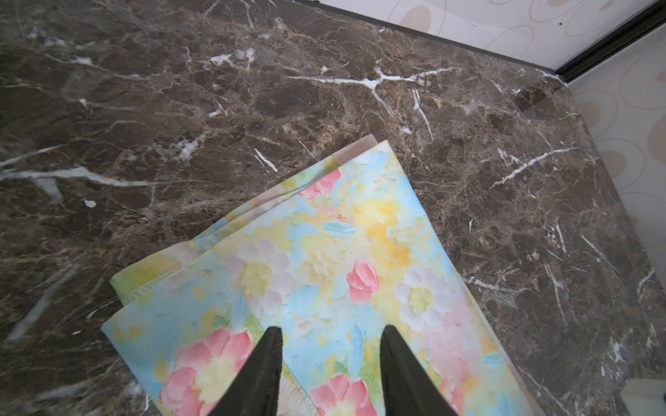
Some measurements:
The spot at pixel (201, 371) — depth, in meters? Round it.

Seen from the camera, the spot at pixel (201, 371) lies at a depth of 0.15 m.

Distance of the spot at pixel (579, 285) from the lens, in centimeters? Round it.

The distance between the lens and the spot at pixel (579, 285) is 31 cm.

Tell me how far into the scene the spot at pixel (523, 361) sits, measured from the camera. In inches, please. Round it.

The spot at pixel (523, 361) has a depth from the camera of 10 in.

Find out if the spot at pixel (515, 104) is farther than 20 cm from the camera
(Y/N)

Y

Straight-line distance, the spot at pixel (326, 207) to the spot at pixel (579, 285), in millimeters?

The spot at pixel (326, 207) and the spot at pixel (579, 285) are 368 mm apart.

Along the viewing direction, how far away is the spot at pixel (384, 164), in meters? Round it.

The distance from the camera to the spot at pixel (384, 164) is 0.25 m.

